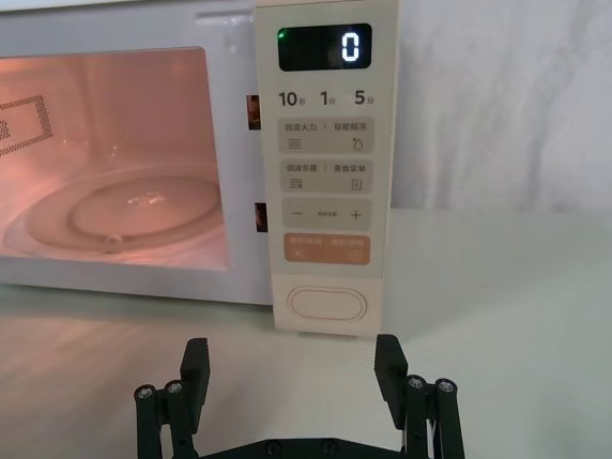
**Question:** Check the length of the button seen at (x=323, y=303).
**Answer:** 5.8 cm

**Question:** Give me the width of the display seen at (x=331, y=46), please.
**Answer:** 2.3 cm

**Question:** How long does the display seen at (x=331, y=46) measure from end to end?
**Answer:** 5.1 cm

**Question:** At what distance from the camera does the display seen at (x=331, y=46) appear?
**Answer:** 23.5 cm

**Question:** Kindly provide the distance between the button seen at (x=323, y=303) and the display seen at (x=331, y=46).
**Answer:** 17.6 cm

